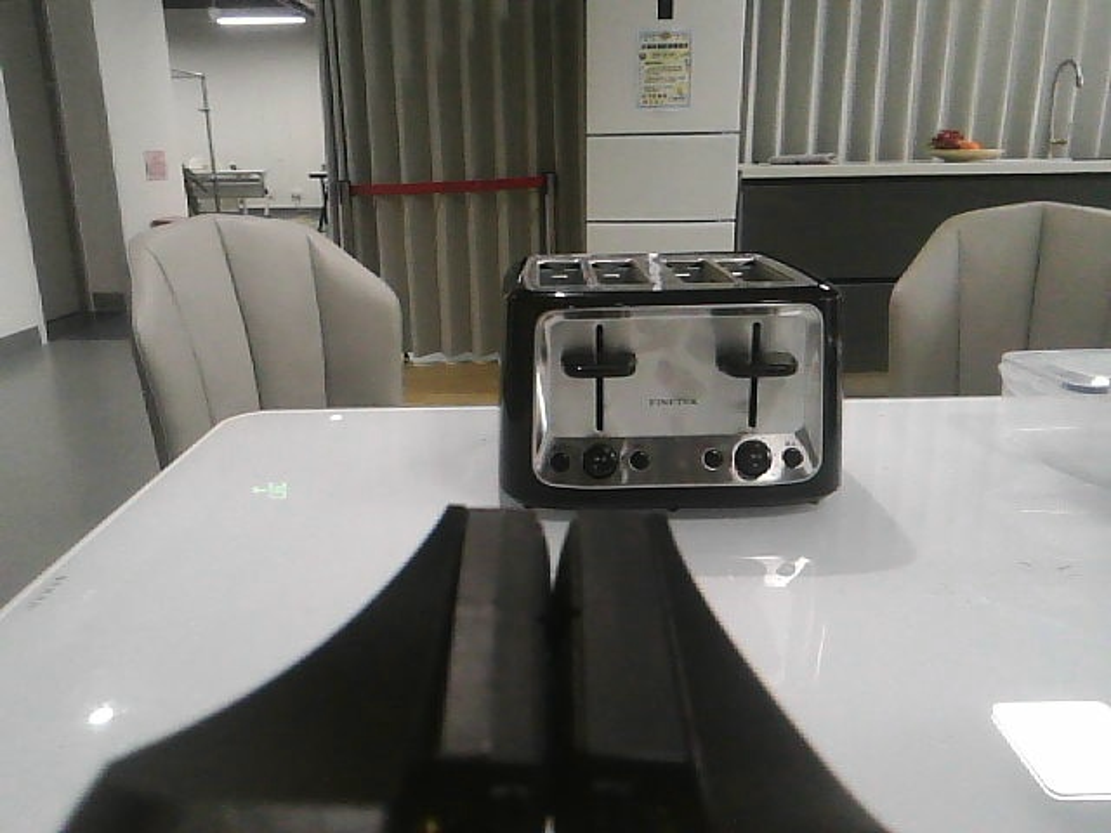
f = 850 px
the toaster broader than 50 centimeters

no

Looking at this photo, what's the depth of the toaster?

approx. 63.0 centimeters

